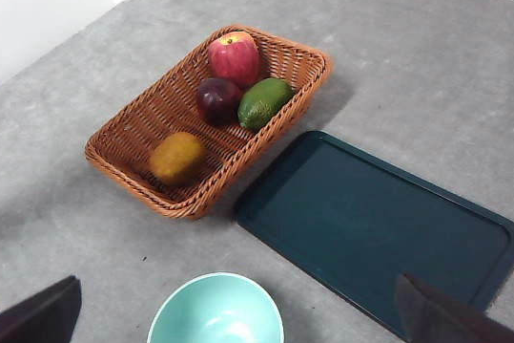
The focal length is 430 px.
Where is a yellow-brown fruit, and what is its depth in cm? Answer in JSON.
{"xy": [177, 157], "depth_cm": 50.4}
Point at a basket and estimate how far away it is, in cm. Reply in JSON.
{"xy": [131, 142], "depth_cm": 57.4}
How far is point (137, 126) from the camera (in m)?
0.57
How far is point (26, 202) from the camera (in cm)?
58.6
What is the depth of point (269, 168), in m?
0.53
